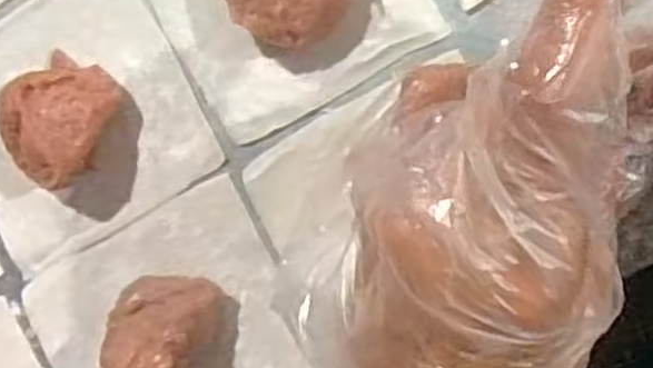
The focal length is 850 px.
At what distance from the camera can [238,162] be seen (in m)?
0.276

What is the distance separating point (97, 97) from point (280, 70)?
57 mm

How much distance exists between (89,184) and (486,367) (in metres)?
0.155

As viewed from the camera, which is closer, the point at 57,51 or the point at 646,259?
the point at 646,259

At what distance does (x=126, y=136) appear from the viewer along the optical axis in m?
0.280

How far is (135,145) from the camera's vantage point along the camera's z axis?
0.921ft

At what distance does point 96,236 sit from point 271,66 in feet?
0.263

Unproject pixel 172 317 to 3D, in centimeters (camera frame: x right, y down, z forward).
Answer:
(-4.6, 4.0, 26.0)

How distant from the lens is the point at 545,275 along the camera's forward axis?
0.166m

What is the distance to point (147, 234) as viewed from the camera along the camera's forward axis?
0.921 feet

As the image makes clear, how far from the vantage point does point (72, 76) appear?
0.269 m

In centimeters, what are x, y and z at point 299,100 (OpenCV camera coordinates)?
(-0.8, -2.7, 27.2)

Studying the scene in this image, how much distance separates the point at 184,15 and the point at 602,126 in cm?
16.4

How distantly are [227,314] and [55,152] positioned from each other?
73 mm

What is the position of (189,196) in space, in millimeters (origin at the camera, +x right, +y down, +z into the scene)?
(-44, 4, 279)

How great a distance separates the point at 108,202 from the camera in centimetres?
28.3

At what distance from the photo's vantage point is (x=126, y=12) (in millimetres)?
279

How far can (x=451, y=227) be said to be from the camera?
0.561ft

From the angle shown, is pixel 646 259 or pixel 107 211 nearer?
pixel 646 259

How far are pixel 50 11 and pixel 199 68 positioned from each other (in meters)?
0.054
